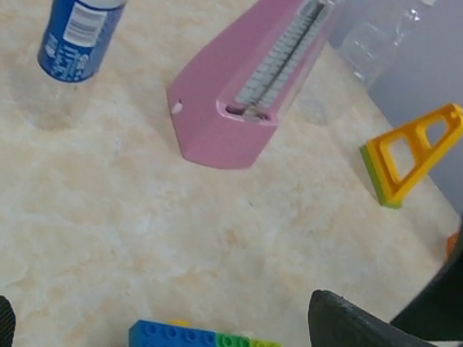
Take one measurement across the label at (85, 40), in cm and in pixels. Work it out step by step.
Actual span ≈ 4.8 cm
Endpoints: (47, 26), (106, 48)
Span in pixels = √((106 - 47)² + (48 - 26)²) = 63 px
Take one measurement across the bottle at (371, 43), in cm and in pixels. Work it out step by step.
Actual span ≈ 6.3 cm
Endpoints: (353, 27), (392, 62)
Span in pixels = √((392 - 353)² + (62 - 27)²) = 52 px
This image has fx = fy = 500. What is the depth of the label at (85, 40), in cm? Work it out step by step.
Depth = focal length · actual span / span in pixels = 500 · 4.8 / 63 = 38.1 cm
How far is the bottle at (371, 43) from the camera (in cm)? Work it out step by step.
Depth = focal length · actual span / span in pixels = 500 · 6.3 / 52 = 60.6 cm
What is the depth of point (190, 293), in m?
0.447
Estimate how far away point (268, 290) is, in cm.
49.1
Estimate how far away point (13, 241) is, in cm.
39.4
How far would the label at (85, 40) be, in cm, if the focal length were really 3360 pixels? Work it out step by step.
Depth = focal length · actual span / span in pixels = 3360 · 4.8 / 63 = 256.0 cm
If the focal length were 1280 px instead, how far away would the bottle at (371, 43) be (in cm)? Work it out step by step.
Depth = focal length · actual span / span in pixels = 1280 · 6.3 / 52 = 155.1 cm
